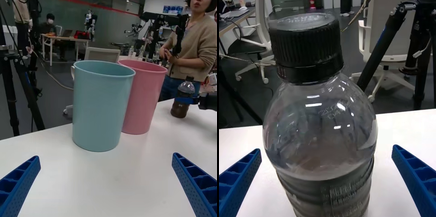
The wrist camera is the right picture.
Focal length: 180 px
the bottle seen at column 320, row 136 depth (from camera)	8.0 centimeters
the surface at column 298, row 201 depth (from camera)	10.9 centimeters
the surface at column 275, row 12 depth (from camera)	553.5 centimeters
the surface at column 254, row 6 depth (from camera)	222.1 centimeters
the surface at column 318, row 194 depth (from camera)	9.6 centimeters
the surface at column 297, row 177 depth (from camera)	8.7 centimeters
